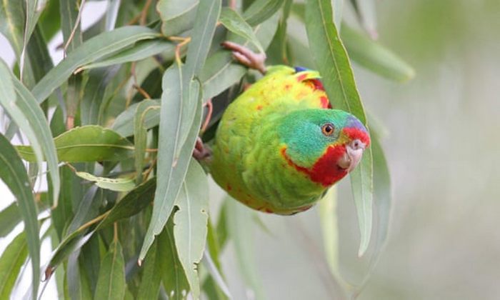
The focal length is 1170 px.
**Question:** Estimate the physical length of the drooping leaf seen at (170, 149) from the picture. Answer in a sentence.
**Answer:** The object referred to as the drooping leaf seen at (170, 149) is roughly 8.0 centimeters long.

**Question:** How far from the camera would you say the chewed leaf seen at (192, 223) is? Answer in a sentence.
**Answer:** Relative to the camera, the chewed leaf seen at (192, 223) sits at a depth of 49.9 centimeters.

**Question:** Test: the parrot seen at (283, 140) width greater than 4 centimeters?
**Answer:** Yes

